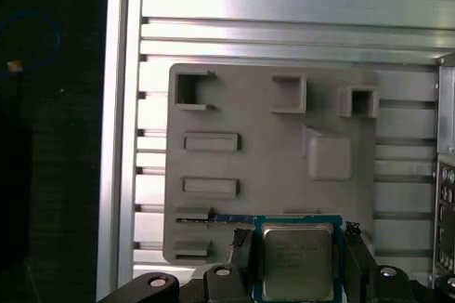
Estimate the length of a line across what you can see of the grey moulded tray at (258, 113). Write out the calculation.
True size: about 21.8 cm
Edges: (165, 162), (373, 168)
Size in the image = sqrt((373 - 165)^2 + (168 - 162)^2) = 208 px
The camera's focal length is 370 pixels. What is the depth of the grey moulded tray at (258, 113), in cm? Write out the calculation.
Depth = focal length * true size / size in the image = 370 * 21.8 / 208 = 38.8 cm
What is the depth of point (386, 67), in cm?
39.4
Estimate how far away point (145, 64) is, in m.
0.391
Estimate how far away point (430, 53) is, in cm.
39.4
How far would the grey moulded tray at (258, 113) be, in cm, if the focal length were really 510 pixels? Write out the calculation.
Depth = focal length * true size / size in the image = 510 * 21.8 / 208 = 53.5 cm
